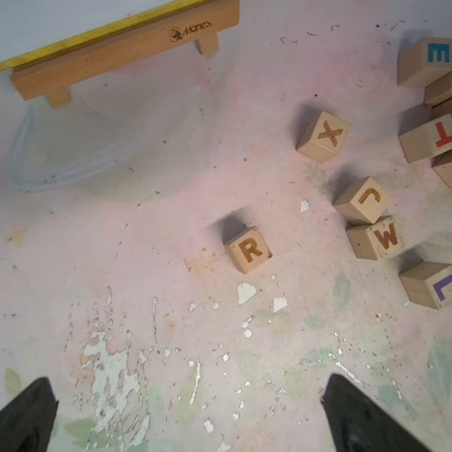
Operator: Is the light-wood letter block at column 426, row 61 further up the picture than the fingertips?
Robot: Yes
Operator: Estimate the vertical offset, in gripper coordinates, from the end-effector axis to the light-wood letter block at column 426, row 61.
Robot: 3.8 inches up
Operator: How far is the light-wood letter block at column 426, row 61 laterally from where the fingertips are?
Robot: 8.5 inches to the right
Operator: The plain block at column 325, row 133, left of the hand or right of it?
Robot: Right
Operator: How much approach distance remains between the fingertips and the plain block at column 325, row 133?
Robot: 7.6 inches
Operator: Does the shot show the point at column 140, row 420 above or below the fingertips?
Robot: Below
